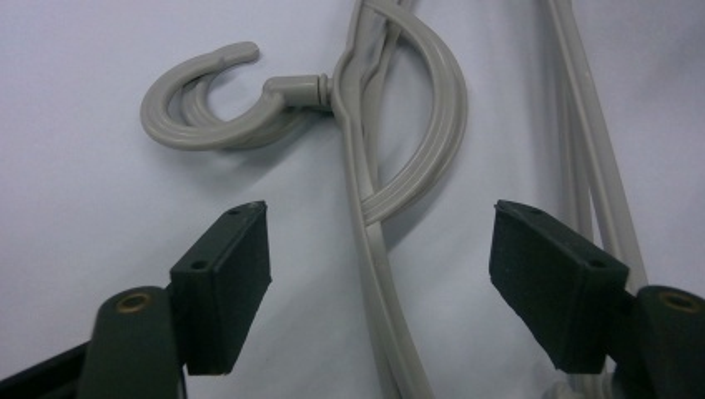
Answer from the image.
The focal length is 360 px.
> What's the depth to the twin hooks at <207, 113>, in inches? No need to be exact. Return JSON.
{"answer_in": 7}
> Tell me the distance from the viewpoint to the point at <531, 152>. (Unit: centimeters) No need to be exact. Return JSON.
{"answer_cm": 17}
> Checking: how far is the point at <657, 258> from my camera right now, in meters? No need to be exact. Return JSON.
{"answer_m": 0.15}
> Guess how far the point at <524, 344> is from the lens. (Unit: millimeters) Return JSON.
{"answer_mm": 138}
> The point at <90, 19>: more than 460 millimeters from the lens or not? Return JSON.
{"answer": false}
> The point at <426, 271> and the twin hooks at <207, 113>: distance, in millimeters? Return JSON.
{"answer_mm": 125}
